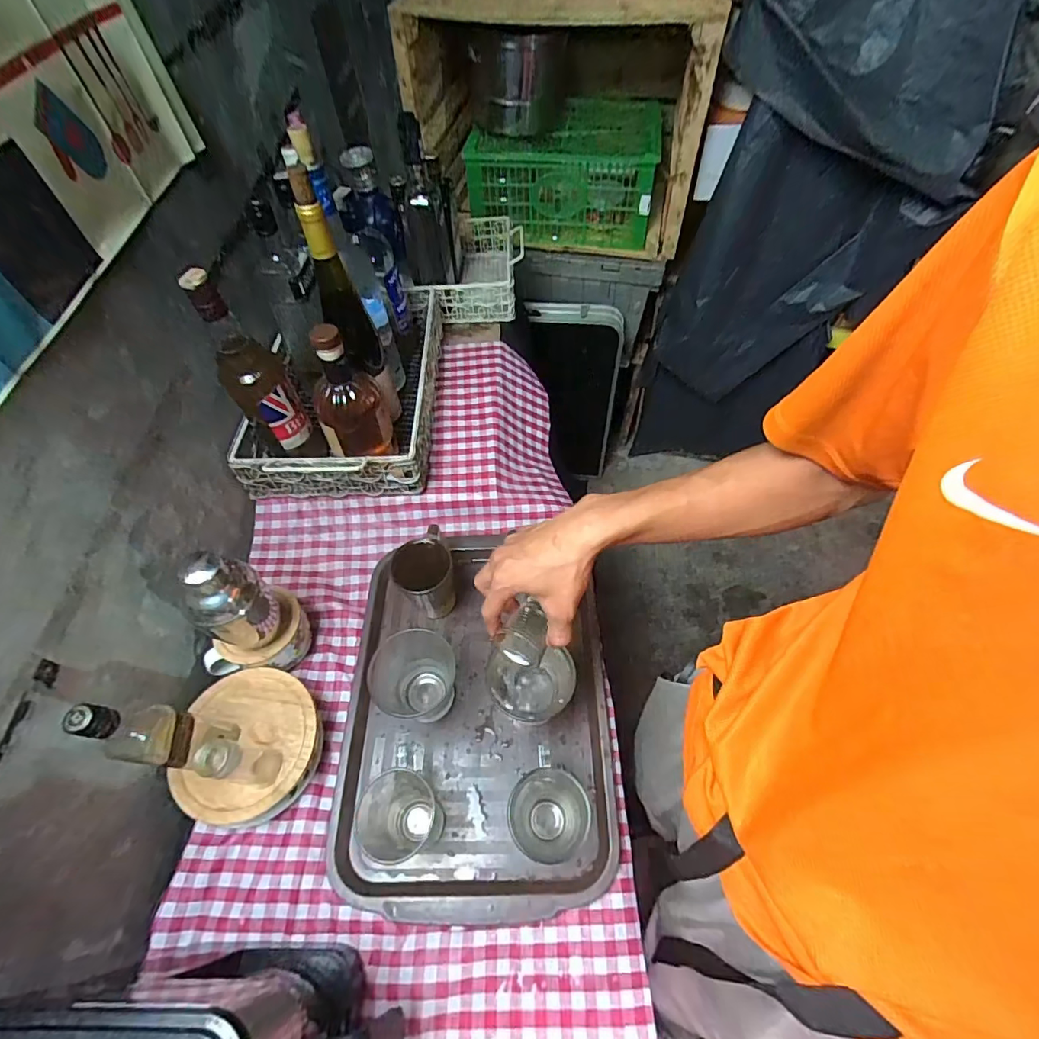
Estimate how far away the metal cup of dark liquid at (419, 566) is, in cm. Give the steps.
Edge pixels: (432, 524), (432, 619)
True span ≈ 12.1 cm
Apparent span = 619 - 524 = 95 px
Focal length ≈ 500 px
Depth = focal length * true span / apparent span = 500 * 12.1 / 95 = 63.7 cm
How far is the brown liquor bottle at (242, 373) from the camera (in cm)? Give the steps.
Edge pixels: (193, 266), (298, 453)
True span ≈ 27.2 cm
Apparent span = sqrt((298 - 193)^2 + (453 - 266)^2) = 214 px
Depth = focal length * true span / apparent span = 500 * 27.2 / 214 = 63.6 cm
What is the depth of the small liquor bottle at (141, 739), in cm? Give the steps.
Edge pixels: (62, 719), (241, 751)
True span ≈ 16.8 cm
Apparent span = sqrt((241 - 62)^2 + (751 - 719)^2) = 182 px
Depth = focal length * true span / apparent span = 500 * 16.8 / 182 = 46.2 cm
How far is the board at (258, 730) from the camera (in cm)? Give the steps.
Edge pixels: (246, 669), (246, 826)
True span ≈ 17.2 cm
Apparent span = 826 - 669 = 157 px
Depth = focal length * true span / apparent span = 500 * 17.2 / 157 = 54.8 cm
